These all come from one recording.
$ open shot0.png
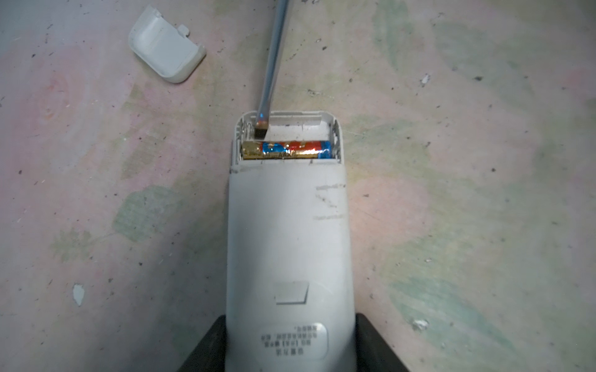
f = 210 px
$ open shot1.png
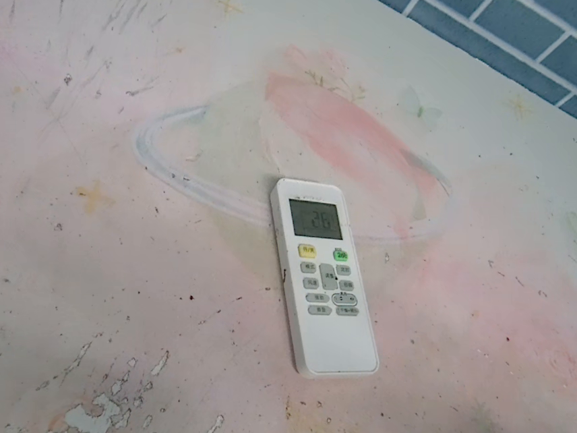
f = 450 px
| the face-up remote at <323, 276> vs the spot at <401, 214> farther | The spot at <401, 214> |
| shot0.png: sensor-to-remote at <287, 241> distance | 0.087 metres |
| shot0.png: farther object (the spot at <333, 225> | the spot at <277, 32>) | The spot at <277, 32> |
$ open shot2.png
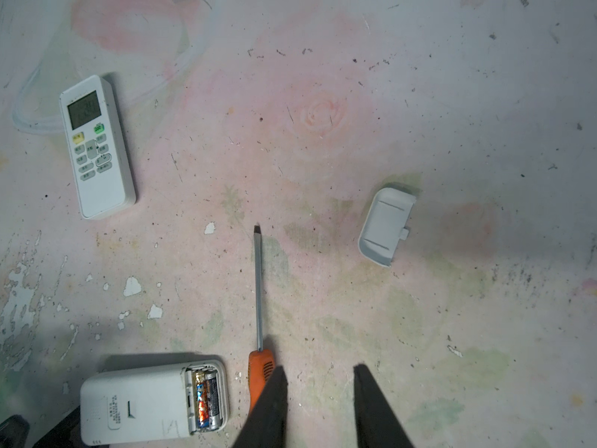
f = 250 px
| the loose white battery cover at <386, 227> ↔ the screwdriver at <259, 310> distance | 0.126 metres |
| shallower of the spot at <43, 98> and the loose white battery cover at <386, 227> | The loose white battery cover at <386, 227> |
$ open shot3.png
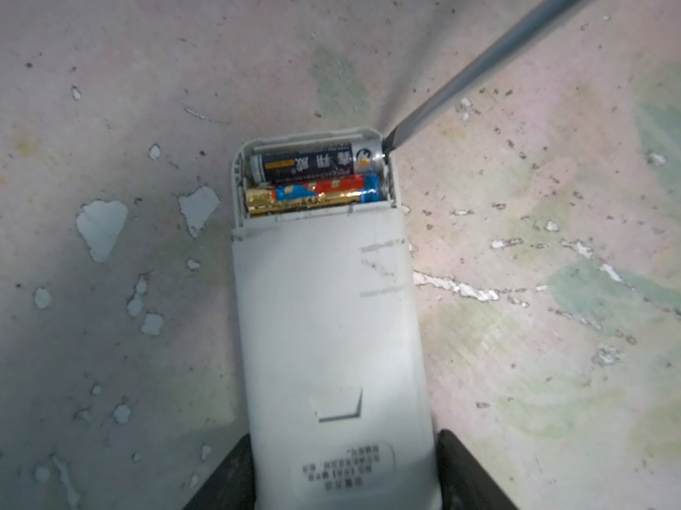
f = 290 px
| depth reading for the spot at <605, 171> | 0.102 metres |
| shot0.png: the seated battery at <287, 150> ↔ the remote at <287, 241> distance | 0.040 metres |
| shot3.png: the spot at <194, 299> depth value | 0.102 metres |
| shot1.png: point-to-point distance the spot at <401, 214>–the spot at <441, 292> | 0.067 metres |
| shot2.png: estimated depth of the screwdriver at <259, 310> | 0.217 metres |
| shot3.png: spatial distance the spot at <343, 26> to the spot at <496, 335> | 0.117 metres |
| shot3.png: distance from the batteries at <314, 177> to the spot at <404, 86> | 0.047 metres |
